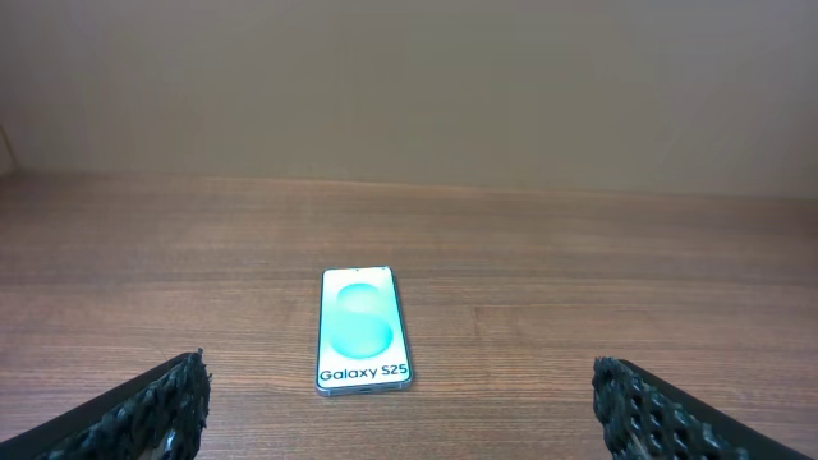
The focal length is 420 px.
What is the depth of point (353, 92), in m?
0.56
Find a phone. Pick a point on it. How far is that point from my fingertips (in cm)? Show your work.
Where the fingertips would meet: at (405, 378), depth ≈ 9.5 cm
Phone: at (362, 366), depth ≈ 30.8 cm
Forward = object depth − fingertip depth = 30.8 − 9.5 = 21.3 cm
Right of the fingertips ≈ -3.4 cm
Down from the fingertips ≈ 6.6 cm
Total distance = √(forward² + right² + down²) = √(21.3² + (-3.4)² + 6.6²) = 22.6 cm
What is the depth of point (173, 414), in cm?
8.2
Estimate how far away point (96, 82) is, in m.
0.55
